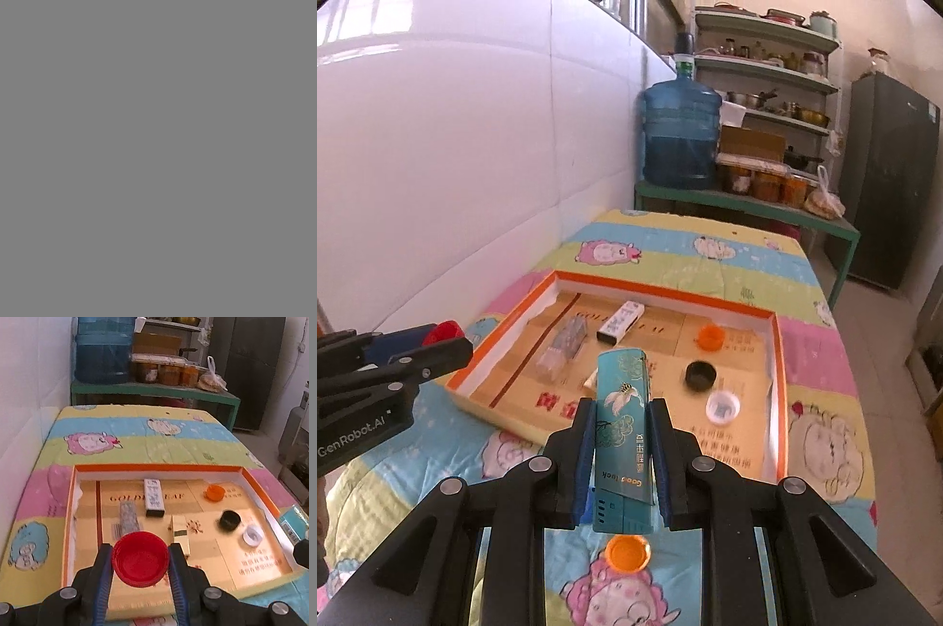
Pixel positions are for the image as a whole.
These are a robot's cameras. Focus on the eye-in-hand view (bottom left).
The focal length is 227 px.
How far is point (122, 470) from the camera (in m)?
0.356
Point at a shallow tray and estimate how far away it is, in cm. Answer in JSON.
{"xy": [67, 529], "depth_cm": 24.4}
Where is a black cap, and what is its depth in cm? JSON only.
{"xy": [229, 520], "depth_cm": 29.8}
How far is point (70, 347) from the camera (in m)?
0.724
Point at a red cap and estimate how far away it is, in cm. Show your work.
Position in the image: (140, 559)
Edges: (140, 530), (140, 588)
Size in the image = 588 - 530 = 58 px
Real size: about 3.1 cm
Depth = focal length * real size / size in the image = 227 * 3.1 / 58 = 12.1 cm
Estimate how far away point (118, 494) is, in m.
0.340
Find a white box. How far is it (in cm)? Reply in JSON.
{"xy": [154, 499], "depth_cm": 31.8}
